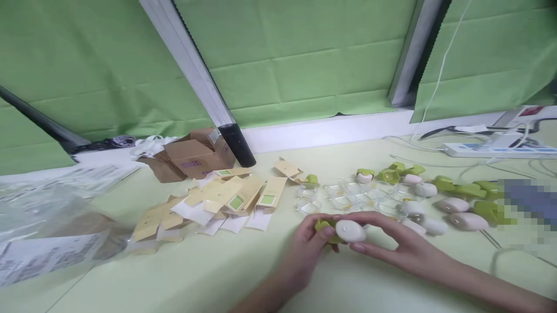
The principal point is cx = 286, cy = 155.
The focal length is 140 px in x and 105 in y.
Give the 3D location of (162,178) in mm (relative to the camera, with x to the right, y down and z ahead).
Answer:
(-478, 119, 538)

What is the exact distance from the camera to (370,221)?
18.8 centimetres

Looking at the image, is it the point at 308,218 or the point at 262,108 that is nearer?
the point at 308,218

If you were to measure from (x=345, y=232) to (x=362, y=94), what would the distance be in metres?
0.669

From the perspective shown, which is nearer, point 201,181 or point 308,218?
point 308,218

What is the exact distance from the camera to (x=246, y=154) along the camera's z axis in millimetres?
526

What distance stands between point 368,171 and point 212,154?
1.564 feet

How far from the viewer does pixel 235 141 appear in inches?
18.85

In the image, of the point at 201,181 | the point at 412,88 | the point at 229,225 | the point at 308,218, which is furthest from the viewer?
the point at 412,88

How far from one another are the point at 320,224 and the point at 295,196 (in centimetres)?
16.2

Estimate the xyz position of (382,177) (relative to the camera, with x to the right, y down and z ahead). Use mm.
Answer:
(260, 82, 374)

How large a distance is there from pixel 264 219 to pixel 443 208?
0.379 m

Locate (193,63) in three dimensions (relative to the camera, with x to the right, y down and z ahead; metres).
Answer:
(-0.314, -0.410, 0.468)

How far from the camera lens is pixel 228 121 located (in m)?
0.613

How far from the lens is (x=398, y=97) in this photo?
1.882 ft

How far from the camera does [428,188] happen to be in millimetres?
310

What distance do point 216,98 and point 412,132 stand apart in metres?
0.845

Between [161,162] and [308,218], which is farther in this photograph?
[161,162]

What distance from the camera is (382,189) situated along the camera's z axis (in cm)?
35.9

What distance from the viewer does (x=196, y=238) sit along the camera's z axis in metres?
0.307

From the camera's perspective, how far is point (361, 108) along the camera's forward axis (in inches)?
23.57

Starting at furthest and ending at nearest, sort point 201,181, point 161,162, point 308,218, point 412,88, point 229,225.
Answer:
point 412,88, point 161,162, point 201,181, point 229,225, point 308,218

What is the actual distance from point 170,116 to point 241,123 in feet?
1.102
